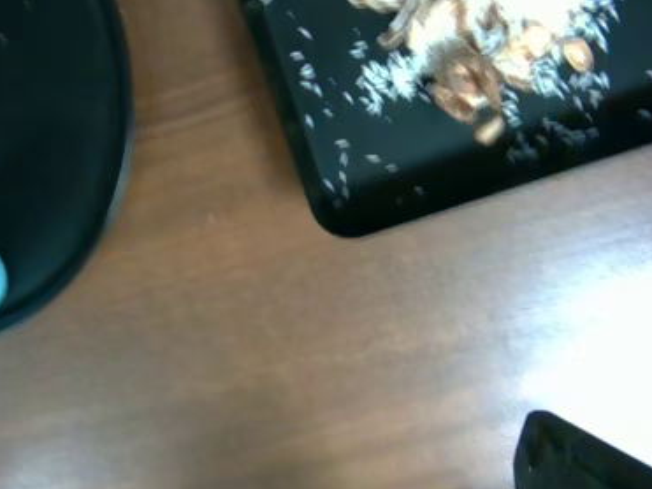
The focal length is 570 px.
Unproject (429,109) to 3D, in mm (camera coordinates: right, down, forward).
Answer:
(62, -83, 362)

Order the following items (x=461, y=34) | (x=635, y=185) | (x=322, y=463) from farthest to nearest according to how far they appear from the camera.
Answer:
(x=322, y=463)
(x=635, y=185)
(x=461, y=34)

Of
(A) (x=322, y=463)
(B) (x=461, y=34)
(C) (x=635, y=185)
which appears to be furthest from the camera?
(A) (x=322, y=463)

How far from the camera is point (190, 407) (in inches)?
16.04

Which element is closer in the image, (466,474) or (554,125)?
(554,125)

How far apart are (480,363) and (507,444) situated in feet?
0.20

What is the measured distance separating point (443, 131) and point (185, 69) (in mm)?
168

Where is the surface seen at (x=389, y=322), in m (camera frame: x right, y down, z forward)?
(0.041, 0.052, 0.394)

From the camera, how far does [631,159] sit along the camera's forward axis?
0.37 meters

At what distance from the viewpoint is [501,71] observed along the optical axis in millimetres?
348

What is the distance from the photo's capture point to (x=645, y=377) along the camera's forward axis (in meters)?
0.40

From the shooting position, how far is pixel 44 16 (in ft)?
1.14

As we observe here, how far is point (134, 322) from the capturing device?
1.294 feet

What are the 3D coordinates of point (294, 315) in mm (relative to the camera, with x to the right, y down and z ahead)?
(-23, 48, 393)

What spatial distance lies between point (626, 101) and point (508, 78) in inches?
2.83

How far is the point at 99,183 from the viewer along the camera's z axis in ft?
1.21

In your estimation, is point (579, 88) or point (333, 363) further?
point (333, 363)

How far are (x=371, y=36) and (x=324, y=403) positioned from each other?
246 millimetres

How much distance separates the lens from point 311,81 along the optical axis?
1.175 ft

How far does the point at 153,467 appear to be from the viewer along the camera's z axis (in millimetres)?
418

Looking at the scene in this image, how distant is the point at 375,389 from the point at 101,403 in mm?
200

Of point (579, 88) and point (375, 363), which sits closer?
point (579, 88)

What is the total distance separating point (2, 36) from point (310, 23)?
20.5 cm
